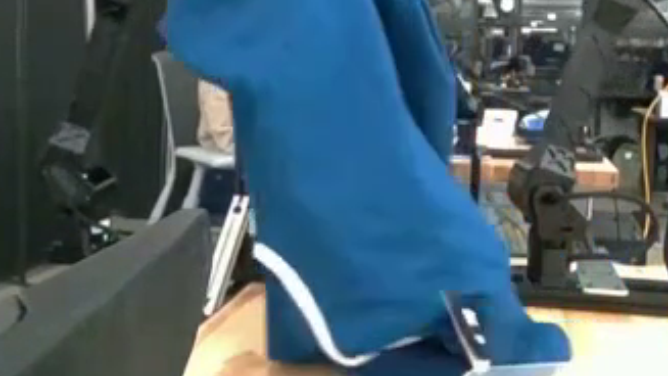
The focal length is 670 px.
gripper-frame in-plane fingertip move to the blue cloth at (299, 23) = 7 cm to the left, then 3 cm down
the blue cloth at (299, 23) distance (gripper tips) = 36 cm
